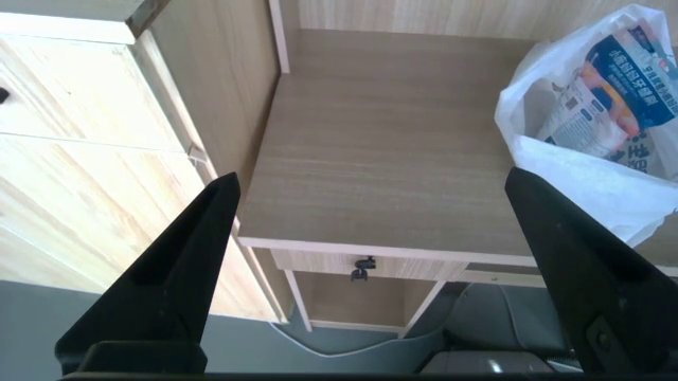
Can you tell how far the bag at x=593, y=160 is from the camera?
Approximately 0.386m
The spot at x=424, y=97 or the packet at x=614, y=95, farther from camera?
The spot at x=424, y=97
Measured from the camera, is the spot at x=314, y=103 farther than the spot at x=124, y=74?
Yes
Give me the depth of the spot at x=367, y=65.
Approximately 0.652m
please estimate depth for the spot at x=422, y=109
Approximately 0.588m
